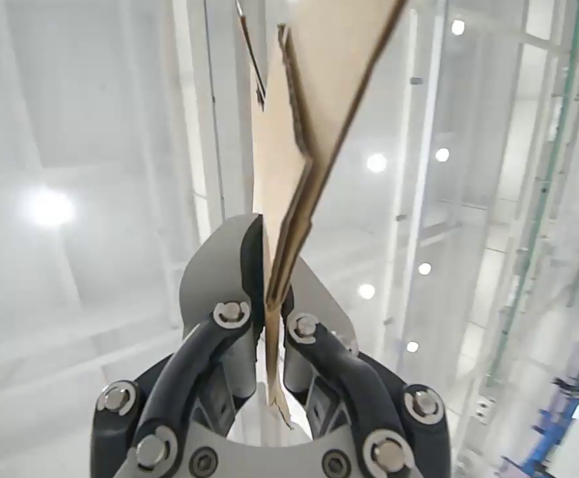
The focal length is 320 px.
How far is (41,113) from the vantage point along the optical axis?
87.43 inches

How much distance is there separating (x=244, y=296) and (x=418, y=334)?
5.660m

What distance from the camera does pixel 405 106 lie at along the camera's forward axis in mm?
3916

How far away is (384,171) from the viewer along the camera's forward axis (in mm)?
4086

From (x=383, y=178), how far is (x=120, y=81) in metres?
3.121

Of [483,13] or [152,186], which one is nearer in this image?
[152,186]

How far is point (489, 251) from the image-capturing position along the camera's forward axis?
487.7 cm

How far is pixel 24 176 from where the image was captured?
2.234 m

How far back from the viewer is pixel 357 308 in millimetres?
4394

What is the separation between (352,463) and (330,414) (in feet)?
0.069

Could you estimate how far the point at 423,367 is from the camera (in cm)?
527.8

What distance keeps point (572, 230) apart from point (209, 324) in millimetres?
6143

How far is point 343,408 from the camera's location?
0.072 m

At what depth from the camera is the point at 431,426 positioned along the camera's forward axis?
6.8 centimetres

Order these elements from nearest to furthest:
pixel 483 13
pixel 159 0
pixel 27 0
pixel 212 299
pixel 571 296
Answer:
1. pixel 212 299
2. pixel 27 0
3. pixel 159 0
4. pixel 483 13
5. pixel 571 296

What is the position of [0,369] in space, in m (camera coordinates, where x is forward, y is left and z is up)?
(2.239, 2.334, -1.056)

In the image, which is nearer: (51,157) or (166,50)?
(51,157)

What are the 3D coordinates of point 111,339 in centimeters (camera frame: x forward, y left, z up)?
(276.8, 165.8, -94.1)

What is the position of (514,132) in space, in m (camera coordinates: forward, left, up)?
(4.415, -3.092, 1.458)

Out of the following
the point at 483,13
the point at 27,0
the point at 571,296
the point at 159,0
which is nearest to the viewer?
the point at 27,0

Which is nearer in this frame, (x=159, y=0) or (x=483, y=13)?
(x=159, y=0)

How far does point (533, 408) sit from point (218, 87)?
5471 mm

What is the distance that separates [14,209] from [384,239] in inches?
158.28
